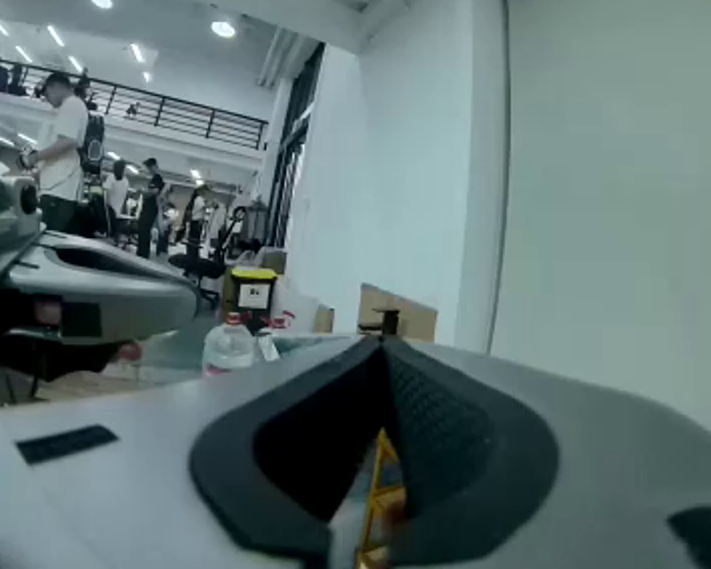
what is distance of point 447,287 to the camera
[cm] Roughly 104.1 cm.
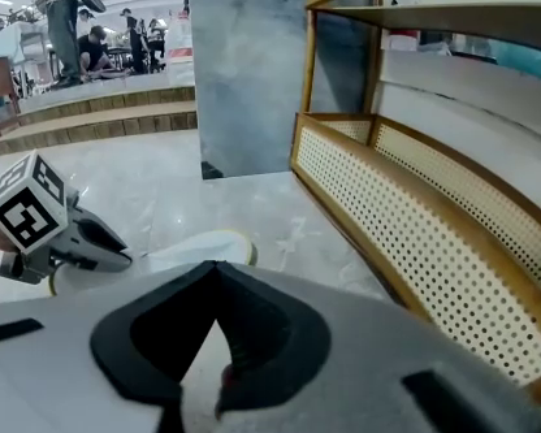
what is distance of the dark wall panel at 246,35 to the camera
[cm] Roughly 32.1 cm.
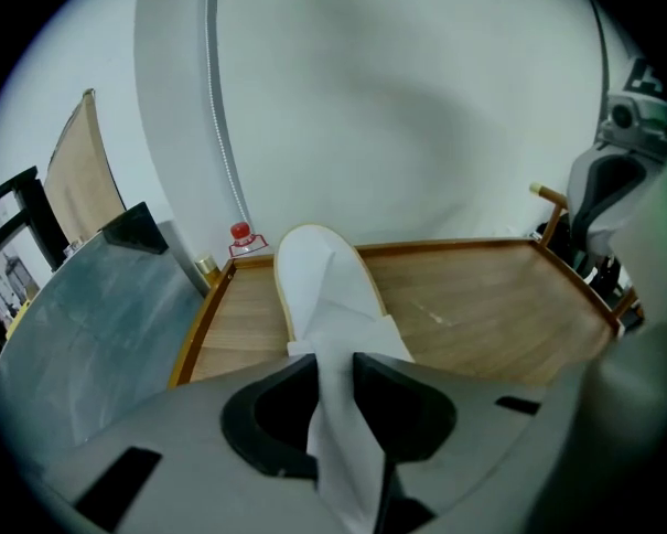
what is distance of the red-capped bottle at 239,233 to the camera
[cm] Roughly 26.0 cm.
